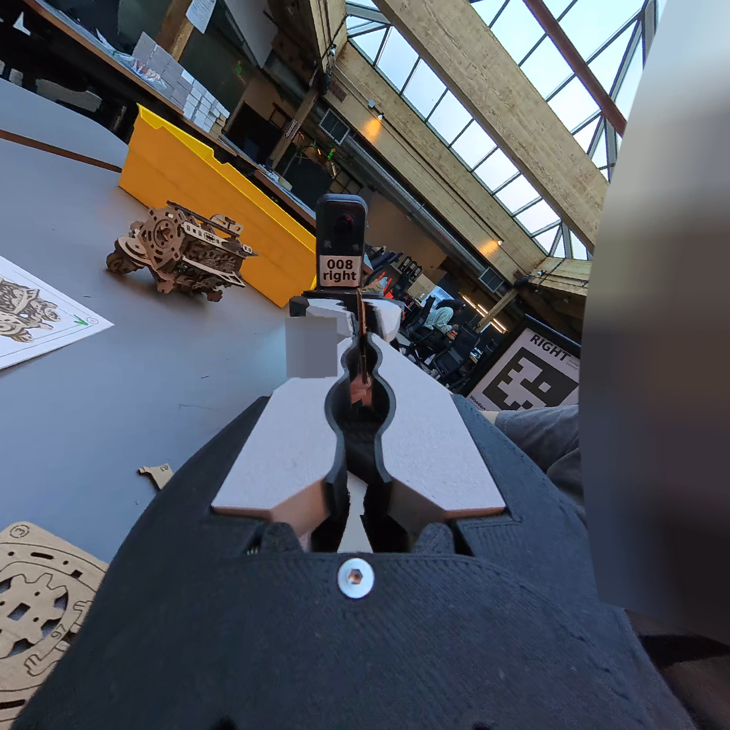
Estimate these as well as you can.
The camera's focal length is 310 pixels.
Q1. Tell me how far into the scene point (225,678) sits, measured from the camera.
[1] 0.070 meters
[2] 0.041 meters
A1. 2

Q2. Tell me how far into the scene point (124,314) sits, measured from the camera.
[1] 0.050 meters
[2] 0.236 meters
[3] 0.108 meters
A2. 2

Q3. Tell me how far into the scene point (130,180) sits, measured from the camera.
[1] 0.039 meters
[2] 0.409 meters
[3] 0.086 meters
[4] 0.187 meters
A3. 2

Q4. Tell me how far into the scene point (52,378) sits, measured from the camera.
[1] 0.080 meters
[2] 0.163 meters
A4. 2

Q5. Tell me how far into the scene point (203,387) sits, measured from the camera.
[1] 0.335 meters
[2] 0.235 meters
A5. 2

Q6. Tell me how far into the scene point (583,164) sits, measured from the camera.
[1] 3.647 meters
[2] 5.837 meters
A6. 1

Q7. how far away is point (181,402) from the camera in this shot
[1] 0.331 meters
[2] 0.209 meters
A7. 2

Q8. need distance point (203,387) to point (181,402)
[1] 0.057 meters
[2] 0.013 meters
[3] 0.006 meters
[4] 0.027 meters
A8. 4

